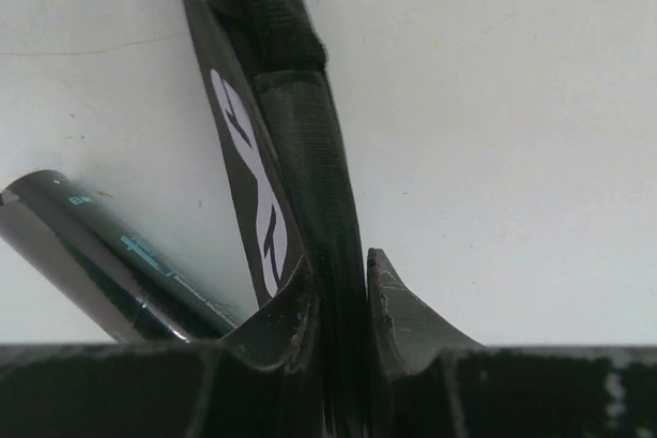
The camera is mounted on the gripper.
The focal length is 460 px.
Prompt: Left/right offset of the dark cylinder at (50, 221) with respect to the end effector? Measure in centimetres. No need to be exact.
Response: 22 centimetres left.

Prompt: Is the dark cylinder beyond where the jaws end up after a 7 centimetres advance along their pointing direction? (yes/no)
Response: Yes.

